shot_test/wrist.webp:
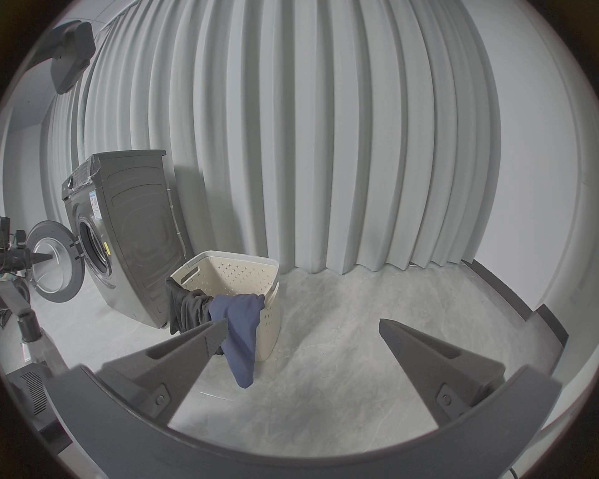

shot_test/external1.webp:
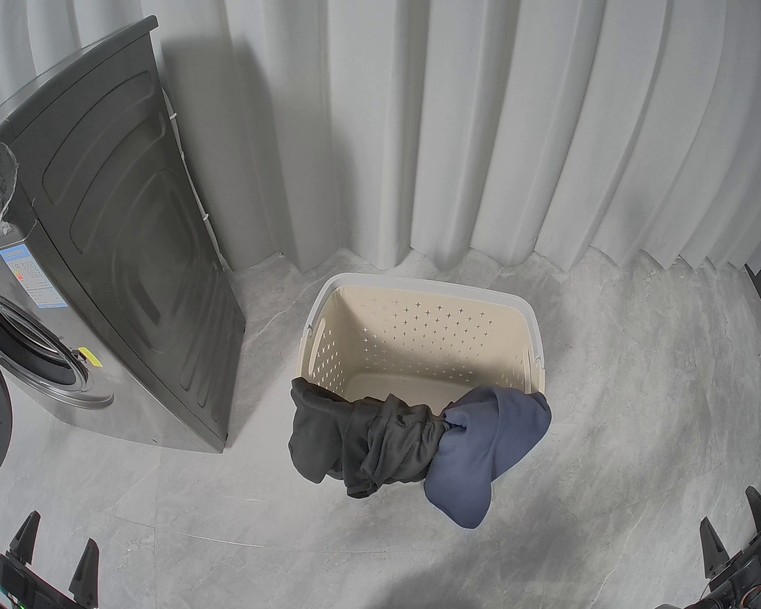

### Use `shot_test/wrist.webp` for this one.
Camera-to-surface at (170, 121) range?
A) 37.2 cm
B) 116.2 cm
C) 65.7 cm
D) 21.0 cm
C)

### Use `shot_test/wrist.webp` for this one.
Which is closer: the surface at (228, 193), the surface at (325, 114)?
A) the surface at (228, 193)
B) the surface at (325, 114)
B)

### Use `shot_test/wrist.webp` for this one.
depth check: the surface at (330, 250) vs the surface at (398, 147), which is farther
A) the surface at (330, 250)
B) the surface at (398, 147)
A)

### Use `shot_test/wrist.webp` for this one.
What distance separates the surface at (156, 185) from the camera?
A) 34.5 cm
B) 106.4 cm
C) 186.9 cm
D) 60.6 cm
D)

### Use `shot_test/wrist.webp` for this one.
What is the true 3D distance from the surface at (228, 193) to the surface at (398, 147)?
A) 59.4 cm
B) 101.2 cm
B)

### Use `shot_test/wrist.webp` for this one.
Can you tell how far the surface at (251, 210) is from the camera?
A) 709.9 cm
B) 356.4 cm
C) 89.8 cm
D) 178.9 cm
C)

